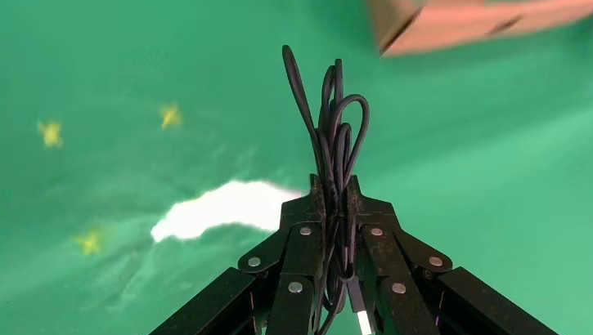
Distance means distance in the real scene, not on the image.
How far are the spot at column 344, row 60 and the spot at column 386, row 46 from each other? Round it.
3 cm
Estimate the camera's range to the spot at column 524, row 273. Round it.
25 cm
Please give distance of the spot at column 76, row 284 from the spot at column 111, row 233. Round it.
3 cm
From the viewpoint of this shot, is the spot at column 187, row 228 under 45 cm away? (Y/N)
Y
Depth reading at the spot at column 386, row 46? Round it.
24 cm
In this picture, how far from the camera is the spot at column 76, row 284? Round it.
20 cm
